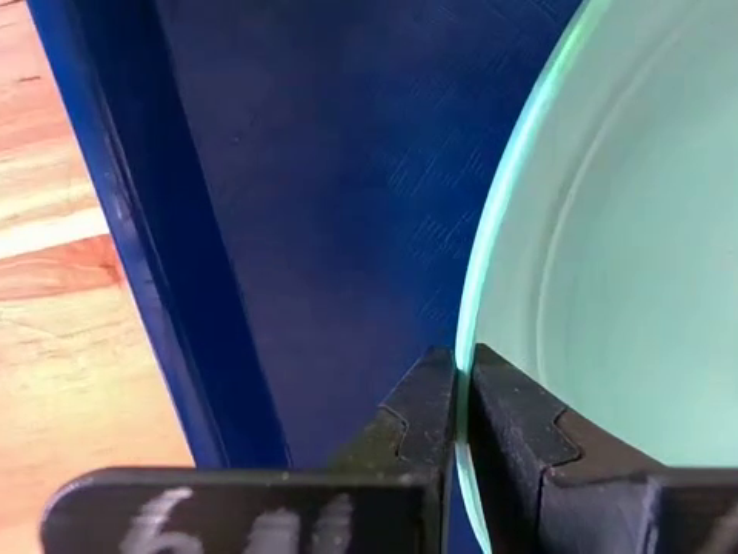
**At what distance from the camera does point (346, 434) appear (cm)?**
17.6 centimeters

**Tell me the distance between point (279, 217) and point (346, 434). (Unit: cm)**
7.9 centimeters

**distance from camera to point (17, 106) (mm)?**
148 millimeters

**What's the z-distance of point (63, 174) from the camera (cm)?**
15.3 centimeters

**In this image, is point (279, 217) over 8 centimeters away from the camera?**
Yes

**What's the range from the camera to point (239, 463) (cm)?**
16.4 centimeters

